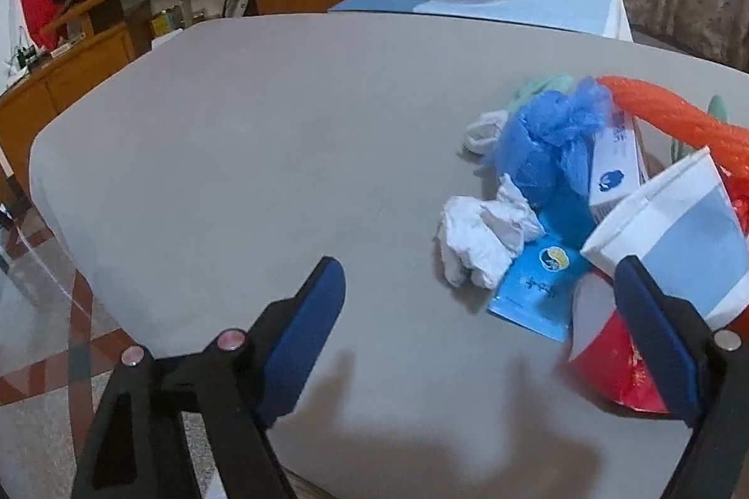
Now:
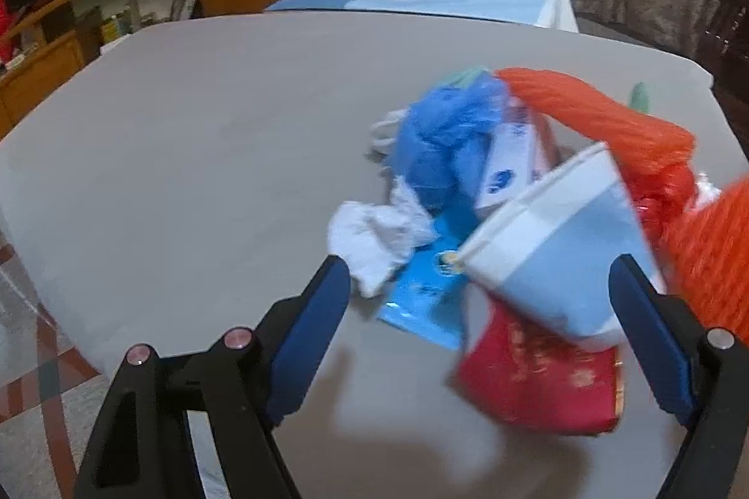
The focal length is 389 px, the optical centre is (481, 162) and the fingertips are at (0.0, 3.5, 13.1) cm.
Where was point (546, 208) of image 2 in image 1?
[665, 204]
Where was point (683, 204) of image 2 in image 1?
out of view
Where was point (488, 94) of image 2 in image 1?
[595, 100]
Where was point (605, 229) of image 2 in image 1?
[711, 226]
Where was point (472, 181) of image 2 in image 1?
[581, 180]
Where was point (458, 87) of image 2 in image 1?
[562, 92]
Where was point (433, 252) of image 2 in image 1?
[539, 248]
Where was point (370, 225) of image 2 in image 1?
[483, 219]
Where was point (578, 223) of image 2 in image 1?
[691, 219]
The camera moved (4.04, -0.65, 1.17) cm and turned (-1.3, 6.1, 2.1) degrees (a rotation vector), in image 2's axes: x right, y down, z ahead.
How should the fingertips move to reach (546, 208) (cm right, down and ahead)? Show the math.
Match in image 1: (665, 204)
Lens distortion: too large to triangulate
Depth by eye ≈ 16.1 cm
Right of the camera = (x - centre x) * depth / focal length = (546 - 481) * 16.1 / 389 = 2.7 cm
Down from the camera = (y - centre y) * depth / focal length = (208 - 162) * 16.1 / 389 = 1.9 cm
From the fingertips = (right, down, depth) - fingertips = (2.7, 1.9, 16.1) - (0.0, 3.5, 13.1) = (2.7, -1.6, 3.0) cm
Would closing now pinch that exact spot? no
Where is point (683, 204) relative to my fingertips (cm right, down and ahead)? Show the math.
Match in image 1: out of view, so can't triangulate
Depth by eye ≈ 19.6 cm
Right of the camera ≈ 11.3 cm
Down from the camera ≈ 2.3 cm
From the fingertips = (right, down, depth) - fingertips = (11.3, 2.3, 19.6) - (0.0, 3.5, 13.1) = (11.3, -1.2, 6.5) cm
Would closing now pinch that exact spot? no
